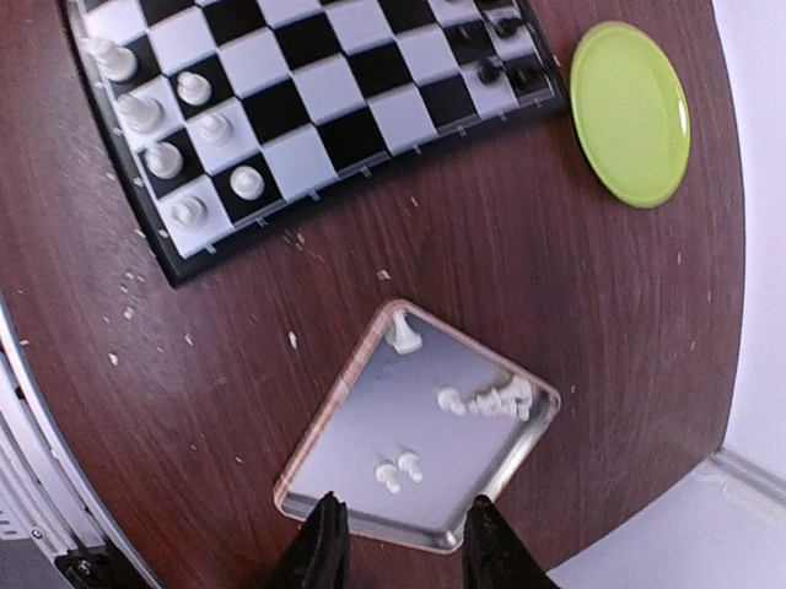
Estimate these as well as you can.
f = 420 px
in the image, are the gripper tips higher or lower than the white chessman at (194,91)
Lower.
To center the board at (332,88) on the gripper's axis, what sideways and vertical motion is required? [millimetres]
Left by 39 mm / up by 105 mm.
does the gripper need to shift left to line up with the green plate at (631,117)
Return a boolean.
False
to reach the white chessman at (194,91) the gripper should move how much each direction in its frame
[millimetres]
Left by 109 mm / up by 109 mm / forward by 147 mm.
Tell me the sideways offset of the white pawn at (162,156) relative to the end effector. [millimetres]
Left by 125 mm.
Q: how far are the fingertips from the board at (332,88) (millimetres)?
206 mm.
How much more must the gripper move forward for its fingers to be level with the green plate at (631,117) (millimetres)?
259 mm.
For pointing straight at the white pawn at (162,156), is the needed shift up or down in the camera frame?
Up.
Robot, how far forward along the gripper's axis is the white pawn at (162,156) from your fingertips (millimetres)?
135 mm.
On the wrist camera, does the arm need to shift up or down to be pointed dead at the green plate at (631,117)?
Up.
